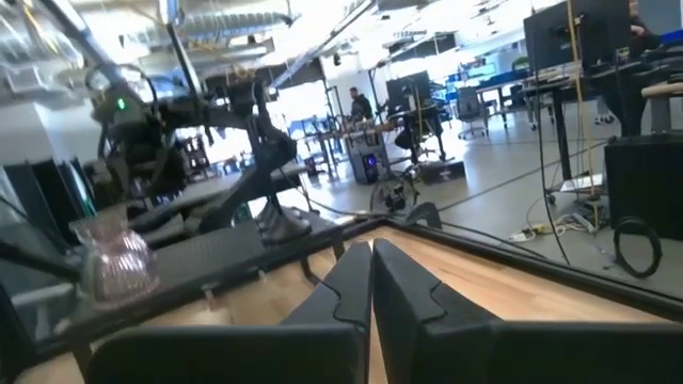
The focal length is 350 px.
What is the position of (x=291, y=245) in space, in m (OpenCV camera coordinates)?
(-0.059, 0.066, 0.438)

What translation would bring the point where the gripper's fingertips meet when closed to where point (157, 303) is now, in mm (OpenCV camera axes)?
(-212, 103, 272)

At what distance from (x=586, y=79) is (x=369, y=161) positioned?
300.8cm

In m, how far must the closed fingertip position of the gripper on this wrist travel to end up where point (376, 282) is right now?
0.024

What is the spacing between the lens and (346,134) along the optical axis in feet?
16.952

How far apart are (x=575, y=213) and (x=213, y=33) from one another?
4.479 m

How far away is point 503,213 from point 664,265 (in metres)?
1.249

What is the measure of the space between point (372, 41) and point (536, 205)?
345.6cm

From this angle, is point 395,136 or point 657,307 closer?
point 657,307

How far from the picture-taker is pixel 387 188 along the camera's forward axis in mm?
2952

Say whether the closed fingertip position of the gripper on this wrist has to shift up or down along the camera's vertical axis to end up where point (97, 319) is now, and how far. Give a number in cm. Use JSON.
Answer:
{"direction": "down", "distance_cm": 11.4}

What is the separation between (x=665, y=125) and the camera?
208.3 cm

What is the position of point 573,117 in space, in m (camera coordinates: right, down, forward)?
(2.011, -0.653, 2.923)

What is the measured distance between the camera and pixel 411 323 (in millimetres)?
65

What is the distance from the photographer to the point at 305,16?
4675 mm

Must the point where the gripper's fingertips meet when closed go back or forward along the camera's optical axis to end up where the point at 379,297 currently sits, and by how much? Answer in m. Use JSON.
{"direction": "back", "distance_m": 0.022}

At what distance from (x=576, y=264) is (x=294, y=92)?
14.010 feet

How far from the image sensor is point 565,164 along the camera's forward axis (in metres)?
2.922

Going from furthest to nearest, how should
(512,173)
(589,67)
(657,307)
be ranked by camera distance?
1. (512,173)
2. (589,67)
3. (657,307)

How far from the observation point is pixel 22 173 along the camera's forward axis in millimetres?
4556

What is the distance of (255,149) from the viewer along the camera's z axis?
0.766 m

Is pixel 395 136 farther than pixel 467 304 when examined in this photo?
Yes

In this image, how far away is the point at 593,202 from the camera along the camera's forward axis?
2.365m

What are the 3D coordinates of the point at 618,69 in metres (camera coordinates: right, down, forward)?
(1.832, -0.814, 2.234)

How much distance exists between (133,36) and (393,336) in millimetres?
4750

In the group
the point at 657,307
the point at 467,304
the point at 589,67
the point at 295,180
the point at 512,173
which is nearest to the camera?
the point at 467,304

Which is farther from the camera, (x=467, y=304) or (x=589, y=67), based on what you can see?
(x=589, y=67)
